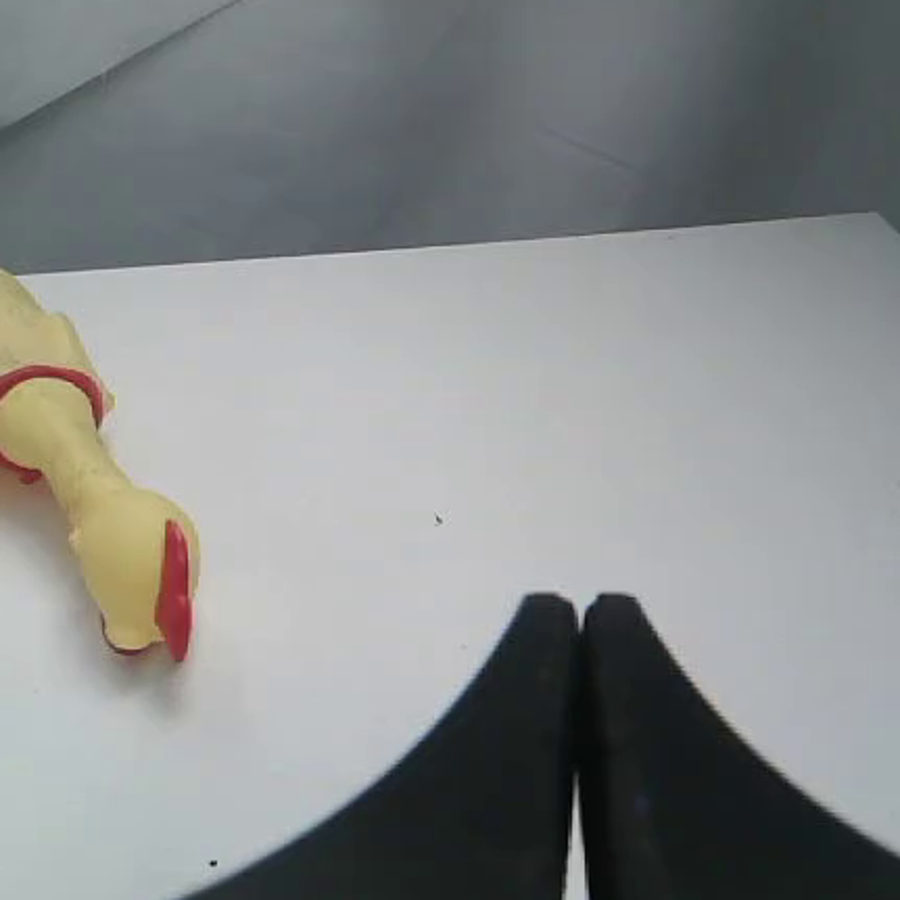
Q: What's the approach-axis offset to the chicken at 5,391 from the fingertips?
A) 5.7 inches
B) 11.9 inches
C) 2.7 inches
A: B
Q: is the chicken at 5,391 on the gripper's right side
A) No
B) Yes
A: A
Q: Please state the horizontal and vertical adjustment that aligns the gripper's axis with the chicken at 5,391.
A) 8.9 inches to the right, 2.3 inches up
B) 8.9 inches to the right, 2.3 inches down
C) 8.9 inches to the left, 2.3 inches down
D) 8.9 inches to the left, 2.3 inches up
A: C
